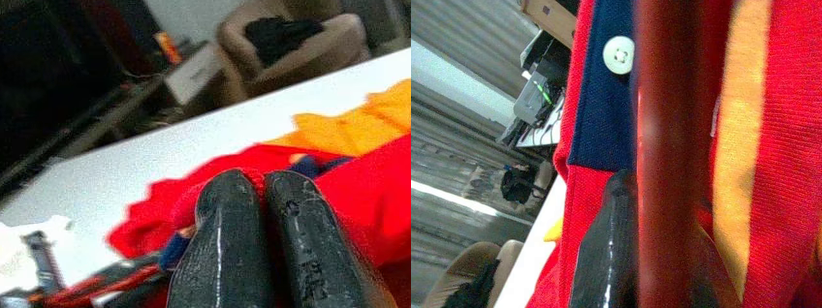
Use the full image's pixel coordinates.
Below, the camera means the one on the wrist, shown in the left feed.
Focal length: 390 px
How far is pixel (255, 205) away from pixel (360, 275) (inches)?

0.9

Judging by depth only, is pixel (408, 94) nearer to the viewer than pixel (320, 212)?

no

Range to pixel (360, 275) (inches)?

2.3

